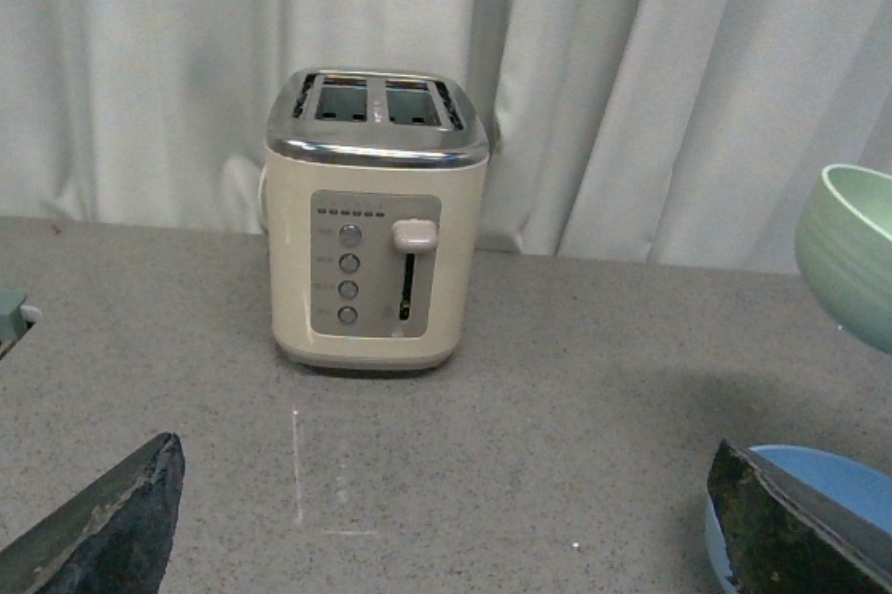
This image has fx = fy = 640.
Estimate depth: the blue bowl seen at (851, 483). 15 in
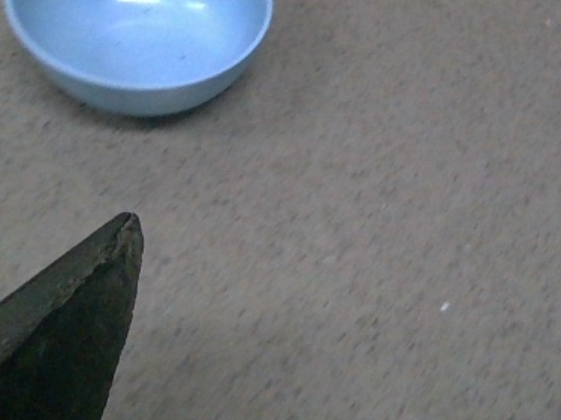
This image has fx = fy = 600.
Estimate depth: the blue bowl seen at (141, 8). 15 in
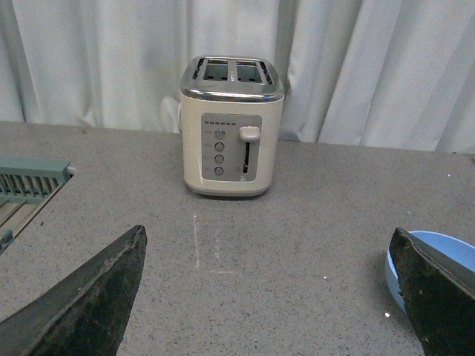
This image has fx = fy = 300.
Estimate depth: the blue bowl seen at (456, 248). 15 in
